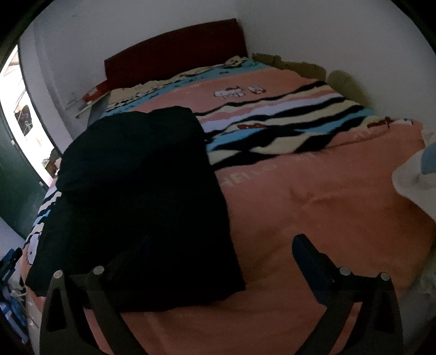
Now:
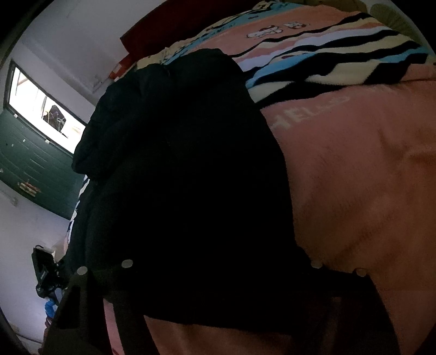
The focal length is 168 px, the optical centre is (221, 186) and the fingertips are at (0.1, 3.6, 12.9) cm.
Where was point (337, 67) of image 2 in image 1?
[275, 140]
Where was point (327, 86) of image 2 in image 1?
[264, 155]
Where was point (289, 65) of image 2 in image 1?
[240, 138]
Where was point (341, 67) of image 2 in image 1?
[278, 140]
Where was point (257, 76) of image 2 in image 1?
[216, 142]
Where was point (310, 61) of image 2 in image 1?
[256, 135]
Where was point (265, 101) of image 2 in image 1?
[218, 165]
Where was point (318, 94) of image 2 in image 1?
[257, 162]
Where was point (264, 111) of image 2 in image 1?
[217, 172]
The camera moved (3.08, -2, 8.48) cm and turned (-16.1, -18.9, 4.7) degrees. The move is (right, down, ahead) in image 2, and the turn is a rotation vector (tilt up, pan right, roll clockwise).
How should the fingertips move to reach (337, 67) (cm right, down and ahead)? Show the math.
Match in image 1: (275, 140)
Lens distortion: too large to triangulate
Depth ≈ 14.1 cm
Right of the camera ≈ 15.6 cm
Down from the camera ≈ -16.0 cm
Offset = (right, down, depth) - fingertips = (15.6, -16.0, 14.1) - (0.1, 3.6, 12.9) = (15.5, -19.6, 1.2) cm
Between the fingers? no
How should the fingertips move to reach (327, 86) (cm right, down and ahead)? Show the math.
Match in image 1: (264, 155)
Lens distortion: too large to triangulate
Depth ≈ 15.2 cm
Right of the camera ≈ 13.3 cm
Down from the camera ≈ -12.5 cm
Offset = (right, down, depth) - fingertips = (13.3, -12.5, 15.2) - (0.1, 3.6, 12.9) = (13.2, -16.1, 2.3) cm
Between the fingers? no
